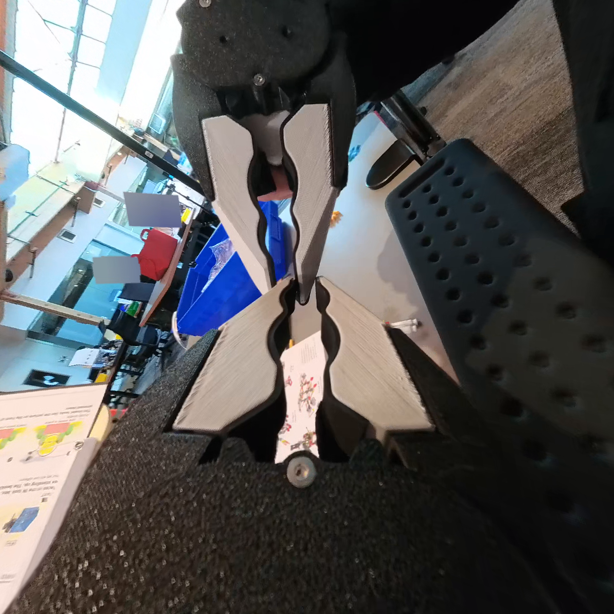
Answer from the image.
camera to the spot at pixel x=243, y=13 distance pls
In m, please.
0.122m
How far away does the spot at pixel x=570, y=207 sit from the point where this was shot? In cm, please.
23.9cm
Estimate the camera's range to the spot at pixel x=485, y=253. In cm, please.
19.7cm
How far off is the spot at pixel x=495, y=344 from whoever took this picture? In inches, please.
6.6in
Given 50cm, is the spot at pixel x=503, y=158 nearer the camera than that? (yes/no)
no
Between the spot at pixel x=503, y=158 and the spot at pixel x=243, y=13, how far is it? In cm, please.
136.8cm
